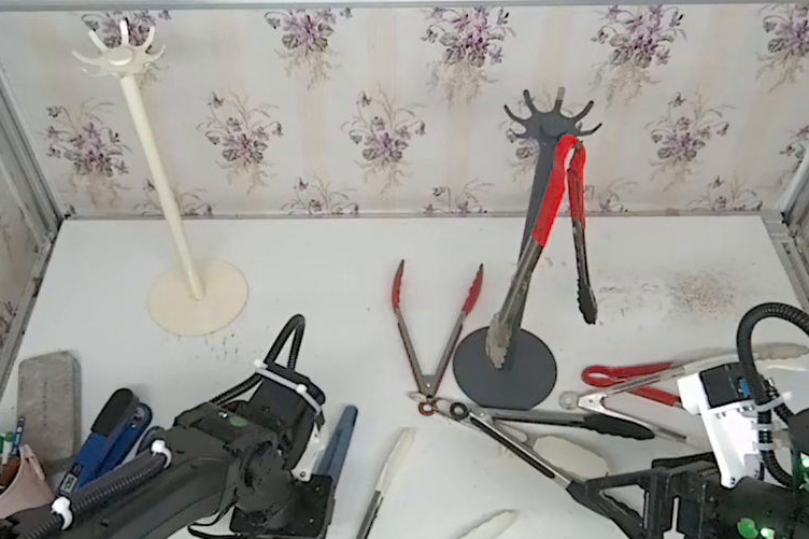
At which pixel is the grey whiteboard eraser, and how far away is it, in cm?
(47, 386), 99.6 cm
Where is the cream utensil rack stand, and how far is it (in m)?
(190, 296), 1.121 m
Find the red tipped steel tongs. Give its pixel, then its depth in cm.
(426, 381), 102.5 cm
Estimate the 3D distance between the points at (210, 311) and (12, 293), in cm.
31.4
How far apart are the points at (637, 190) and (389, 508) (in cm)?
65.9
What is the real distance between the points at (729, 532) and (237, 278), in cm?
77.6
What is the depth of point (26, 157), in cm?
114.9
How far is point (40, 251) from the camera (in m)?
1.246
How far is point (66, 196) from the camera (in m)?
1.234
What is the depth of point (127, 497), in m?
0.527
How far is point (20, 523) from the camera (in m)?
0.474
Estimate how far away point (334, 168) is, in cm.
121.5
